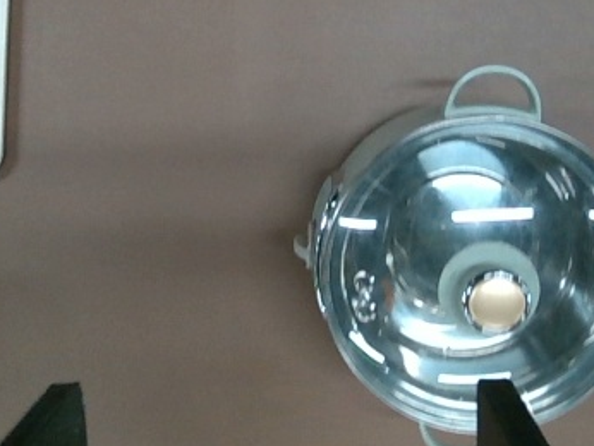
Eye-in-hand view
Question: how far is the spot at 217,398 from the spot at 26,156 in real life
Report lengths in inches. Reply in plain English.
Answer: Estimated: 11.7 inches.

Question: How much distance separates the camera from the spot at 450,35? Report lengths in inches. Reply in plain English.
Answer: About 22.8 inches from the camera.

Question: I want to know how far the spot at 26,156 is from the camera. Report lengths in inches. Reply in plain English.
Answer: Somewhere near 25.1 inches.

